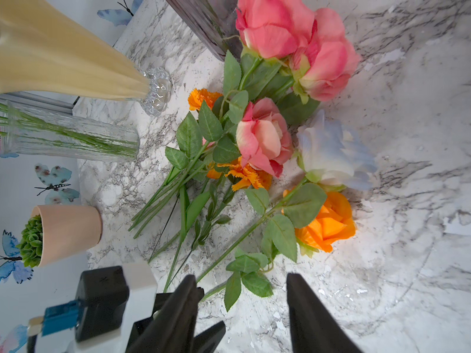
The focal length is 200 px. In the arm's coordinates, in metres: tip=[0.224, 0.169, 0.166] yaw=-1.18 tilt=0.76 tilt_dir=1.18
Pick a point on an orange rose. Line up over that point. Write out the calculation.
Orange rose: at (333, 226)
Going straight down, the gripper lands at: (306, 237)
Offset right in the picture ~ 0.023 m
Offset up in the picture ~ 0.012 m
Picture right, in the arm's axes = (cos(yaw), sin(yaw)) = (cos(-1.18), sin(-1.18)) = (0.381, -0.925)
Picture up, in the arm's axes = (-sin(yaw), cos(yaw)) = (0.925, 0.381)
Move = offset right * picture right + offset up * picture up = 0.023 * (0.381, -0.925) + 0.012 * (0.925, 0.381) = (0.020, -0.017) m
New position = tip + move = (0.224, 0.169) + (0.020, -0.017) = (0.244, 0.152) m
Distance to move = sqrt(0.020**2 + (-0.017)**2) = 0.026 m
Lined up to begin with (within 0.02 m)? 0.026 >= 0.02, so no
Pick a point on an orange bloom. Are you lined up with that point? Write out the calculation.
Orange bloom: at (258, 178)
Going straight down, the gripper lands at: (306, 237)
Offset right in the picture ~ -0.053 m
Offset up in the picture ~ 0.053 m
Picture right, in the arm's axes = (cos(yaw), sin(yaw)) = (cos(-1.18), sin(-1.18)) = (0.381, -0.925)
Picture up, in the arm's axes = (-sin(yaw), cos(yaw)) = (0.925, 0.381)
Move = offset right * picture right + offset up * picture up = -0.053 * (0.381, -0.925) + 0.053 * (0.925, 0.381) = (0.029, 0.069) m
New position = tip + move = (0.224, 0.169) + (0.029, 0.069) = (0.253, 0.238) m
Distance to move = sqrt(0.029**2 + 0.069**2) = 0.075 m
Lined up (within 0.02 m)? 0.075 >= 0.02, so no
